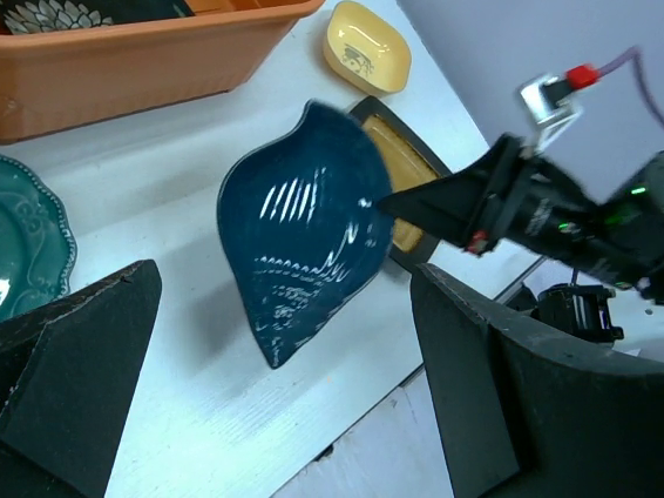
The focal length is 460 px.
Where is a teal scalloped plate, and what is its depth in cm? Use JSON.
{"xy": [5, 246], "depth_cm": 37.6}
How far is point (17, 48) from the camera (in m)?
0.278
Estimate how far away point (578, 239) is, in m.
0.345
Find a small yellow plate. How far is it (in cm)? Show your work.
Location: (364, 48)
Endpoints: (329, 24), (407, 79)
Apparent size = √((407 - 329)² + (79 - 24)²) = 95 px
Actual size ≈ 14.2 cm
Depth = focal length · actual size / apparent size = 460 · 14.2 / 95 = 68.8 cm
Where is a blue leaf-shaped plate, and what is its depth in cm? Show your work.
Location: (304, 234)
Endpoints: (240, 162), (357, 292)
Apparent size = √((357 - 240)² + (292 - 162)²) = 175 px
Actual size ≈ 13.8 cm
Depth = focal length · actual size / apparent size = 460 · 13.8 / 175 = 36.3 cm
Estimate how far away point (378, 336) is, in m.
0.533
